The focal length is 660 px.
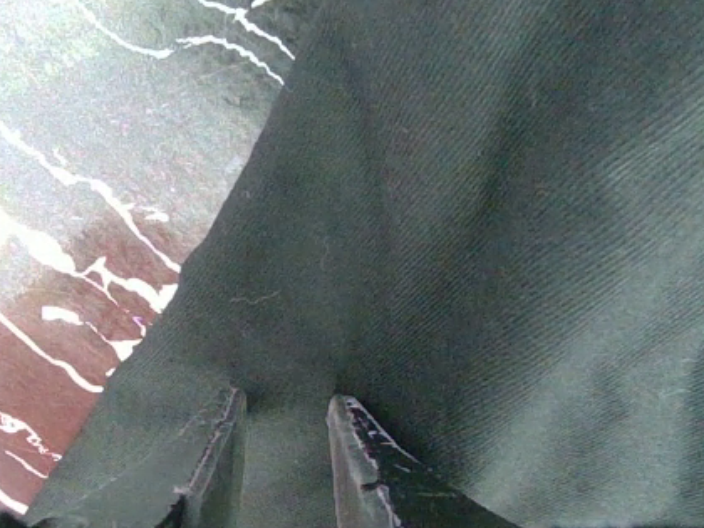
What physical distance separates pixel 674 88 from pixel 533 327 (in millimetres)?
45

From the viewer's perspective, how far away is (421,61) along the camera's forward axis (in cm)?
10.8

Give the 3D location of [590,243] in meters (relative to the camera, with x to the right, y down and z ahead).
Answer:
(0.039, -0.003, 0.112)

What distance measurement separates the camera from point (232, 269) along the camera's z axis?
0.138 meters

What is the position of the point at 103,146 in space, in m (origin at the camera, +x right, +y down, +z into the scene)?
(-0.050, -0.024, 0.130)

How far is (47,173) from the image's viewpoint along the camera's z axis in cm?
13.8

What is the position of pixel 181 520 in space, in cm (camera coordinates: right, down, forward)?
(-2.1, 3.2, 7.6)

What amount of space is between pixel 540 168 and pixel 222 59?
0.186 feet

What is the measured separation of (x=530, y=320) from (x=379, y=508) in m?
0.052

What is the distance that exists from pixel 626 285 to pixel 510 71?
0.041 meters

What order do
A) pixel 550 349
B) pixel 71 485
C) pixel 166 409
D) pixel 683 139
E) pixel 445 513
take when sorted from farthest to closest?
pixel 71 485, pixel 166 409, pixel 550 349, pixel 683 139, pixel 445 513

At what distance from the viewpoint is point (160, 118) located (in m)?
0.124

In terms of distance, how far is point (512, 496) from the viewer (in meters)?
0.146

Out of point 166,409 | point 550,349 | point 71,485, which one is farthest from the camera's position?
point 71,485

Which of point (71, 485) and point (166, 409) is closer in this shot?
point (166, 409)

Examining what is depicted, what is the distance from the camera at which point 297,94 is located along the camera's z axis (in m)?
0.116

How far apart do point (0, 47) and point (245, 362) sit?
82mm

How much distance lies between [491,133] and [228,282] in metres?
0.063

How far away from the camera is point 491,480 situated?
0.143 metres

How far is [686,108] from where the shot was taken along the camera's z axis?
10.0 centimetres

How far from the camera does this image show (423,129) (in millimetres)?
114

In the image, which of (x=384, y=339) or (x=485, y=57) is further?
(x=384, y=339)

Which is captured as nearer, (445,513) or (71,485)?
(445,513)
